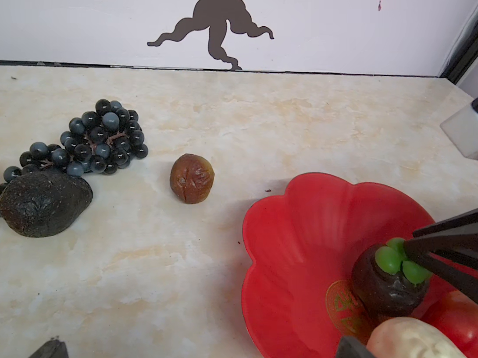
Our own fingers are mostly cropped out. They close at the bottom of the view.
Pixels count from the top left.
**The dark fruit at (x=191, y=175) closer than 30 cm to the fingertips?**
yes

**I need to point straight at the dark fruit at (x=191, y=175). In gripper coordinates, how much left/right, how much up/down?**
0.5 cm left; 4.0 cm down

